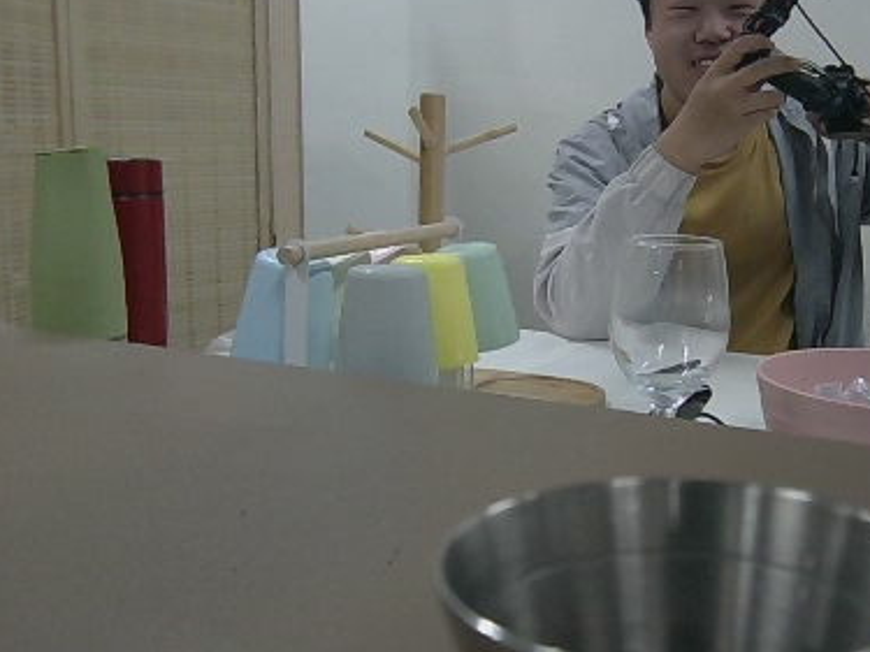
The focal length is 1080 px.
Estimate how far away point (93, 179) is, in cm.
83.2
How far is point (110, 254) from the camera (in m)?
0.850
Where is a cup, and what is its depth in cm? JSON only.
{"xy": [388, 337], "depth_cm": 74.6}
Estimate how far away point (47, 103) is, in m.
1.571
